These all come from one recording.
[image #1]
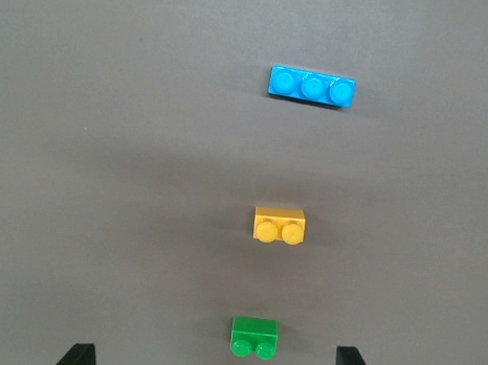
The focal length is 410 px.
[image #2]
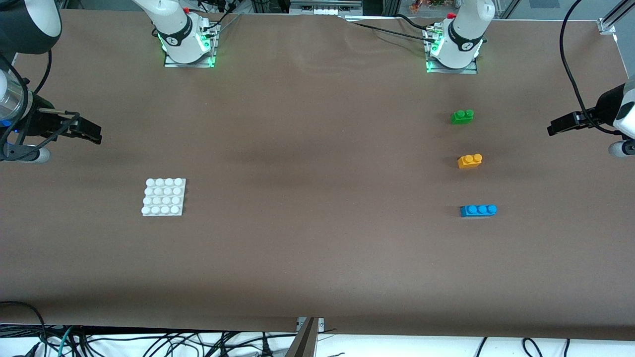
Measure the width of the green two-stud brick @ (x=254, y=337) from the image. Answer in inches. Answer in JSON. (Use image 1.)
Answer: {"result_in": 2.6}
